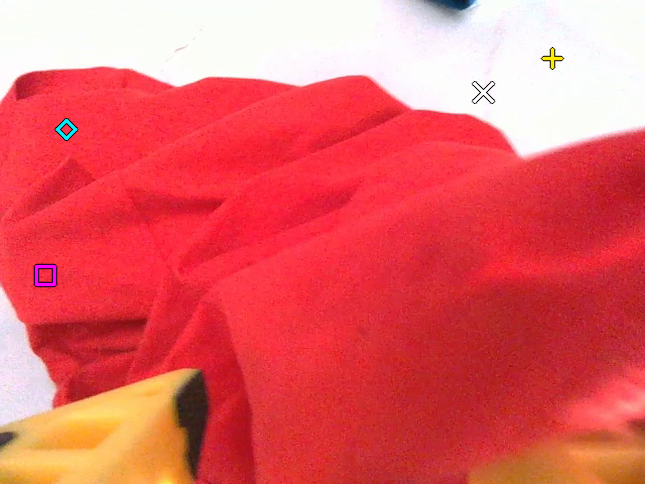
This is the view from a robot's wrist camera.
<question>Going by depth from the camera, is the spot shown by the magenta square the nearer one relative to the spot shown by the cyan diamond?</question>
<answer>yes</answer>
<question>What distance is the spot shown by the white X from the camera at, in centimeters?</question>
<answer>33.3</answer>
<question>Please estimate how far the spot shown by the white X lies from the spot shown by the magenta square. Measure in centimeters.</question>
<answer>33.6</answer>
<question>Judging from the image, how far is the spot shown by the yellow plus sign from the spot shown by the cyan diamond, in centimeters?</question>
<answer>40.1</answer>
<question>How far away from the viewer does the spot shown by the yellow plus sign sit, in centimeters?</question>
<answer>35.7</answer>
